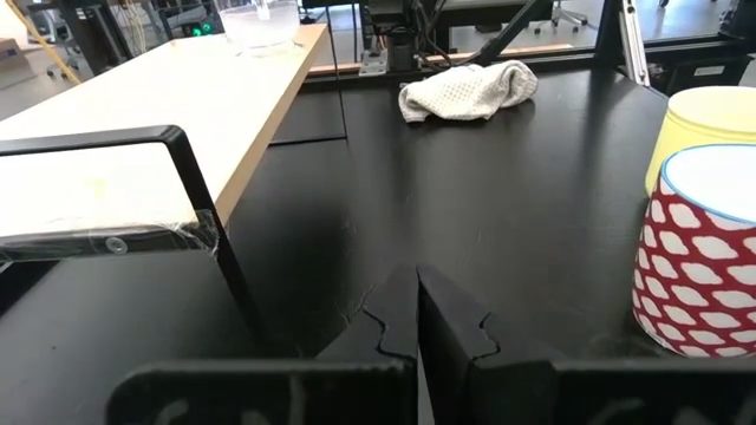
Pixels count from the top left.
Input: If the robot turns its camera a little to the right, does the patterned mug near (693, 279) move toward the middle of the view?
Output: yes
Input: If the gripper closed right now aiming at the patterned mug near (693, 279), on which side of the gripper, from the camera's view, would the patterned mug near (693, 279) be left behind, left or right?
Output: right
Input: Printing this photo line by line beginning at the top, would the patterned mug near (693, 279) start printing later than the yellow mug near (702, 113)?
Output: yes
